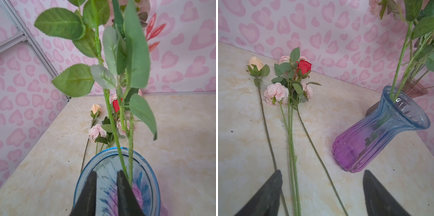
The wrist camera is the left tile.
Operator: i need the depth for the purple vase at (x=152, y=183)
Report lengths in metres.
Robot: about 0.127 metres
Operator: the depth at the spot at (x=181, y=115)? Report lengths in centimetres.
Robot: about 41.8 centimetres
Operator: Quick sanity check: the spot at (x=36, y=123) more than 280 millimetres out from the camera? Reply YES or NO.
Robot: YES
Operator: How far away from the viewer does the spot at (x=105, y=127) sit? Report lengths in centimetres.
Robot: about 42.1 centimetres
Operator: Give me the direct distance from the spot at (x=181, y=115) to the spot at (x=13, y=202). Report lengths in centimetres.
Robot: about 66.1 centimetres
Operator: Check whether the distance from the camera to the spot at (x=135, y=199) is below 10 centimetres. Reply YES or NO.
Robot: YES
